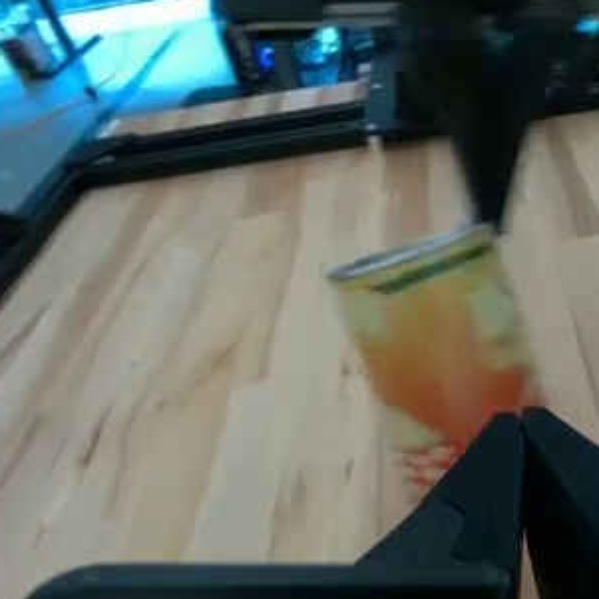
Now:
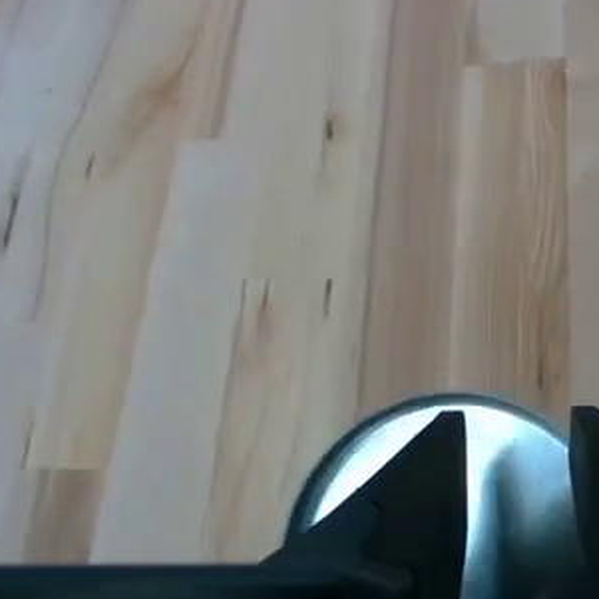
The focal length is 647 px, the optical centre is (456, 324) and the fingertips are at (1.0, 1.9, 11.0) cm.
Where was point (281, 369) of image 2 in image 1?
[315, 521]
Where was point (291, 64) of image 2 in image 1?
[316, 335]
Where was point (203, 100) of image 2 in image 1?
[251, 360]
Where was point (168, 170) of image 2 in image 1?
[224, 403]
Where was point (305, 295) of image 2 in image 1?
[331, 472]
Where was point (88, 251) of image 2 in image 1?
[158, 462]
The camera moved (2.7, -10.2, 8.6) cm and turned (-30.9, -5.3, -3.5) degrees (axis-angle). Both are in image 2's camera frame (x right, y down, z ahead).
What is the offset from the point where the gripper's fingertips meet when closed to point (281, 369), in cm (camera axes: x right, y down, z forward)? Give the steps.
Same point in image 1: (315, 521)
Lens distortion: small
Without the rotation = (315, 521) rotated by (30.9, 5.3, 3.5) degrees = (379, 156)
Disparity in y = 156 - 369 = -213 px
Pixels from centre = 156 - 324 = -168 px
Depth = (focal length · move down - pixels from centre · move ahead) / disparity = (647 · (-10.2) - (-168) · 8.6) / (-213) = (-6599.4 - (-1444.8)) / (-213) = -5154.6 / (-213) = 24.2 cm
Right of the camera = (x - centre x) · depth / focal length = (281 - 456) · 24.2 / 647 = -6.5 cm
Down from the camera = (y - centre y) · depth / focal length = (369 - 324) · 24.2 / 647 = 1.7 cm
From the fingertips = (right, down, depth) - fingertips = (-6.5, 1.7, 24.2) - (1.0, 1.9, 11.0) = (-7.5, -0.2, 13.2) cm
Is that point where the fingertips would close? no
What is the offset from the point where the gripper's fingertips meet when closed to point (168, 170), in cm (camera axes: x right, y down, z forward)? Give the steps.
Same point in image 1: (224, 403)
Lens distortion: small
Without the rotation = (224, 403) rotated by (30.9, 5.3, 3.5) degrees = (280, 26)
Disparity in y = 26 - 170 = -144 px
Pixels from centre = 26 - 324 = -298 px
Depth = (focal length · move down - pixels from centre · move ahead) / disparity = (647 · (-10.2) - (-298) · 8.6) / (-144) = (-6599.4 - (-2562.8)) / (-144) = -4036.6 / (-144) = 28.0 cm
Right of the camera = (x - centre x) · depth / focal length = (168 - 456) · 28.0 / 647 = -12.5 cm
Down from the camera = (y - centre y) · depth / focal length = (170 - 324) · 28.0 / 647 = -6.7 cm
From the fingertips = (right, down, depth) - fingertips = (-12.5, -6.7, 28.0) - (1.0, 1.9, 11.0) = (-13.5, -8.6, 17.0) cm
Is that point where the fingertips would close? no
